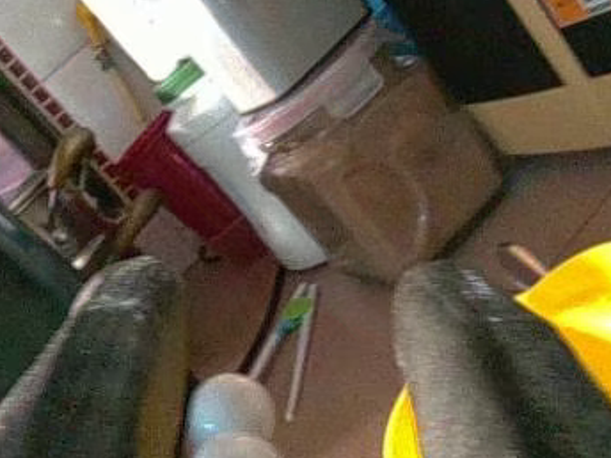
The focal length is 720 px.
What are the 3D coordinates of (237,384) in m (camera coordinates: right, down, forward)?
(-0.009, 0.020, 0.088)

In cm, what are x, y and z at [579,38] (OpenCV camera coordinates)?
(13.2, -9.3, 35.7)

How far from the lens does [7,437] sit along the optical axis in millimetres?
60

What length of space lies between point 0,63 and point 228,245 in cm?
34.5

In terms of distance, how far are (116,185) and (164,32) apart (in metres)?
0.314

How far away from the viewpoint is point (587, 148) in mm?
410

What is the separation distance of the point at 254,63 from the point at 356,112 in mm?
72

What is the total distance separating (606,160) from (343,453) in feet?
0.741

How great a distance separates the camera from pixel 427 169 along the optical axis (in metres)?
0.446

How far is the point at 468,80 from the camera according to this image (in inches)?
17.45

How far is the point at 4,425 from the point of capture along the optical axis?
61 mm

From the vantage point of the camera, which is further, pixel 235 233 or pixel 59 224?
pixel 235 233

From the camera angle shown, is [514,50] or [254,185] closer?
[514,50]

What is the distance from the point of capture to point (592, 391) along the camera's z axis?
0.228 ft

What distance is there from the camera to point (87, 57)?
31.56 inches

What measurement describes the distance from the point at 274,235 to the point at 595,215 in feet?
0.884

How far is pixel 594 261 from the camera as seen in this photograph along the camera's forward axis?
27.9 cm

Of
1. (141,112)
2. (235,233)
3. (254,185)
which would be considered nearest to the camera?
(254,185)

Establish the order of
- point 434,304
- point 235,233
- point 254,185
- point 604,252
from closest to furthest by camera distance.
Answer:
point 434,304, point 604,252, point 254,185, point 235,233

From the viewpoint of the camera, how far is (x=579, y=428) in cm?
6.4

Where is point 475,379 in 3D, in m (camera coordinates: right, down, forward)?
(0.017, 0.015, 0.073)

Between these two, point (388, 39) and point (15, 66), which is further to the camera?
point (15, 66)

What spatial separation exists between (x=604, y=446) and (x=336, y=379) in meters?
0.386
